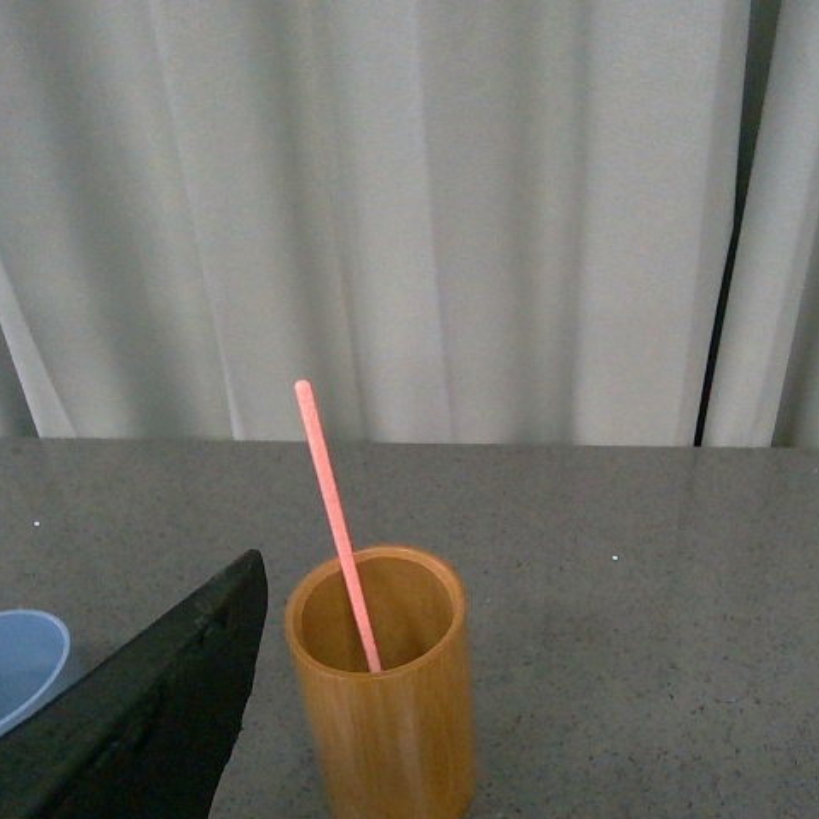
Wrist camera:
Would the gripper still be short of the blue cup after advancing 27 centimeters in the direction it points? no
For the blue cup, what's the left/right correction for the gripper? left by 24.7 centimeters
